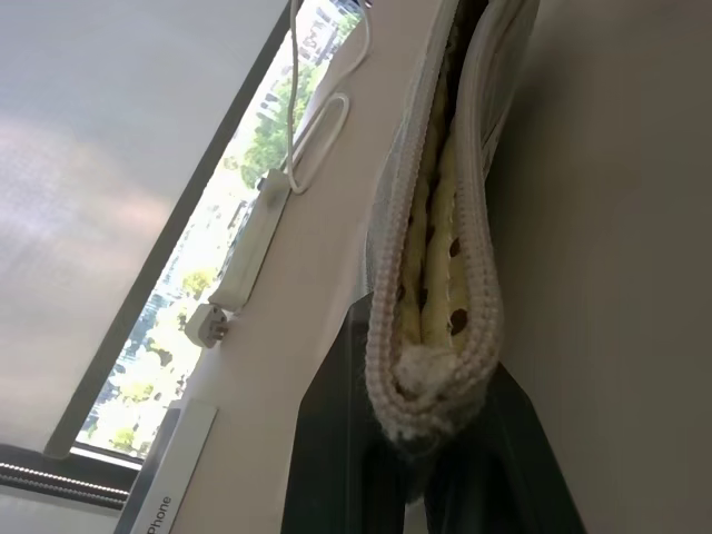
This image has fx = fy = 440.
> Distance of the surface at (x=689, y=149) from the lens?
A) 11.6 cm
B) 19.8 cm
A
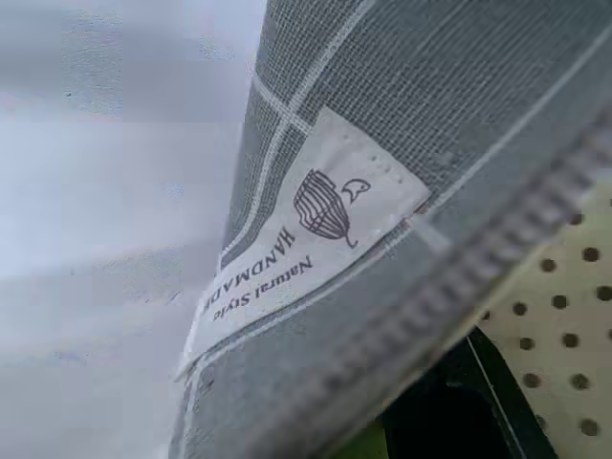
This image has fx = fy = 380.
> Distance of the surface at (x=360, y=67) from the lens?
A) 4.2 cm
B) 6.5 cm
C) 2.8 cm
B
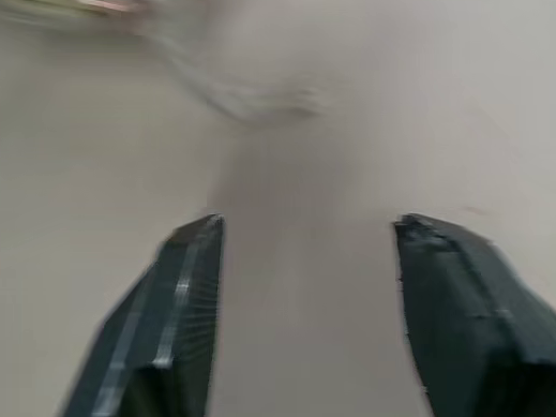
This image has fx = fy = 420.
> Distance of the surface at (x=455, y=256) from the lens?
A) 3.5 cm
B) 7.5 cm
B
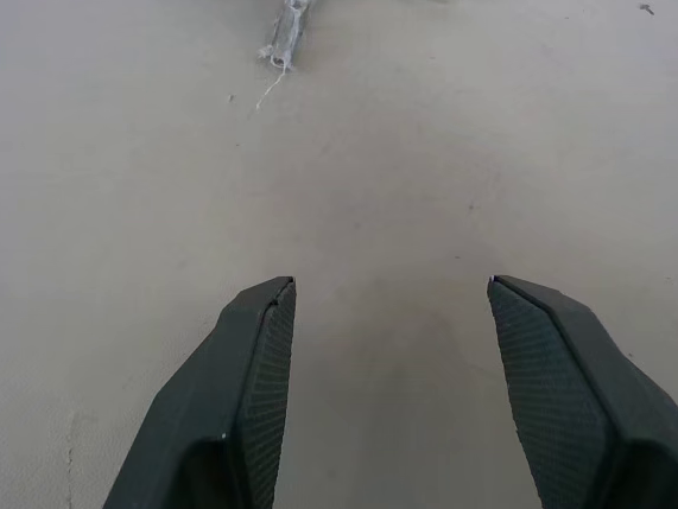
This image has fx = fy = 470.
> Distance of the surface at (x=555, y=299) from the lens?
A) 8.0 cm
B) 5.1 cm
A
